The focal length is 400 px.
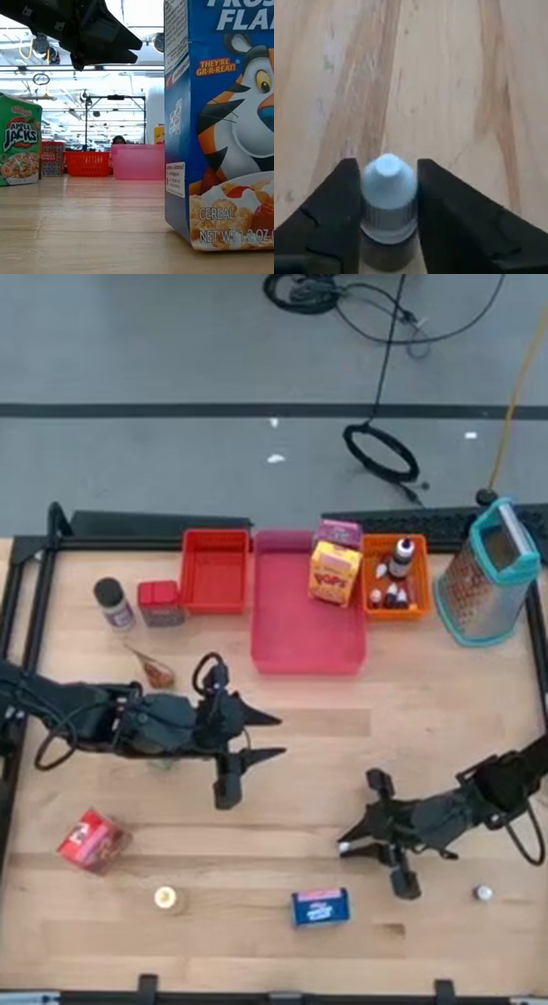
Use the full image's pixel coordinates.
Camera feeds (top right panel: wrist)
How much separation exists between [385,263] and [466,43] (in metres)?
0.105

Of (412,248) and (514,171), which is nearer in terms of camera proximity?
(412,248)

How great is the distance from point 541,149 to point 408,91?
54mm

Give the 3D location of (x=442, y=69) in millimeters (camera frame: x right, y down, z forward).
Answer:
(13, -29, 172)

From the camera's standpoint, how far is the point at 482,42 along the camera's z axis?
0.592 feet

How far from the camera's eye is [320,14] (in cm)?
19.9

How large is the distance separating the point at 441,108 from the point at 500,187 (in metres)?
0.038

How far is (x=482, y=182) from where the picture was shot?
14.1 centimetres

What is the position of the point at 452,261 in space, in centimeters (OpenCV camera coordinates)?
(0.7, 2.3, 7.8)

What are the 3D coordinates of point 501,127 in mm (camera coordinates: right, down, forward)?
(33, -4, 154)

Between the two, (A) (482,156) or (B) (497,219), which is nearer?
(B) (497,219)

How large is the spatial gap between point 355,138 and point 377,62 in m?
0.042

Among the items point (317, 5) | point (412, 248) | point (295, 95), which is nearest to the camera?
point (412, 248)

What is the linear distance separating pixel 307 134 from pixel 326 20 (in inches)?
2.79

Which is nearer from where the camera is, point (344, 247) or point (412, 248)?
point (344, 247)

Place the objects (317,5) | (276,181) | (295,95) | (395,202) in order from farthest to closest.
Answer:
(317,5), (295,95), (276,181), (395,202)

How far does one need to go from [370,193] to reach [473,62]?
0.322ft

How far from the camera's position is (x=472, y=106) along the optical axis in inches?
6.29

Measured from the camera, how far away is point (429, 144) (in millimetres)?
151

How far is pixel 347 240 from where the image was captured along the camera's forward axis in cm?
6.5

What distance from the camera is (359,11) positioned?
0.197 m

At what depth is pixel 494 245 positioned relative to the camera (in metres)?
0.066

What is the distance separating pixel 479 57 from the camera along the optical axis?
17.5 cm
